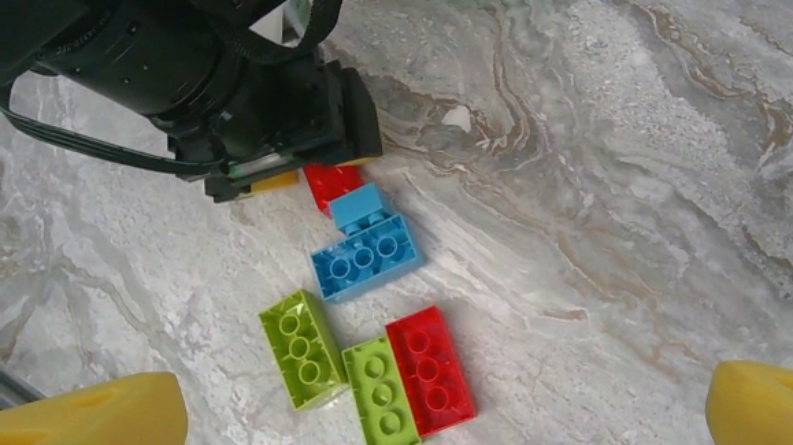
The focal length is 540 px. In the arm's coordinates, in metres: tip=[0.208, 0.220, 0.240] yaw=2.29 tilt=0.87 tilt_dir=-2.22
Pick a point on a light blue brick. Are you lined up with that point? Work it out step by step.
Light blue brick: pixel (359, 204)
Where the gripper would land if it went straight down: (541, 409)
Offset right in the image ≈ -0.097 m
Offset up in the image ≈ 0.118 m
Image right, in the arm's axes = (cos(yaw), sin(yaw)) = (cos(2.29), sin(2.29)) = (-0.659, 0.752)
Image up, in the arm's axes = (-sin(yaw), cos(yaw)) = (-0.752, -0.659)
Move = offset right · image right + offset up · image up = -0.097 · (-0.659, 0.752) + 0.118 · (-0.752, -0.659) = (-0.025, -0.151) m
Goal = tip + move = (0.208, 0.220) + (-0.025, -0.151) = (0.183, 0.069) m
Length of the move = √((-0.025)² + (-0.151)²) = 0.153 m
Lined up (within 0.02 m)? 0.153 ≥ 0.02, so no
